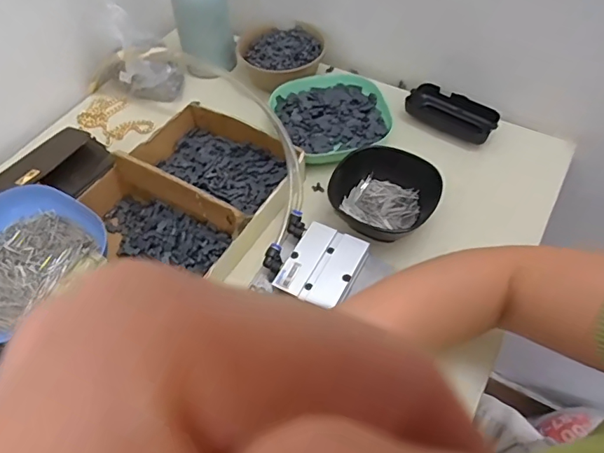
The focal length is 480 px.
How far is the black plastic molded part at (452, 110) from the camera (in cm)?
59.0
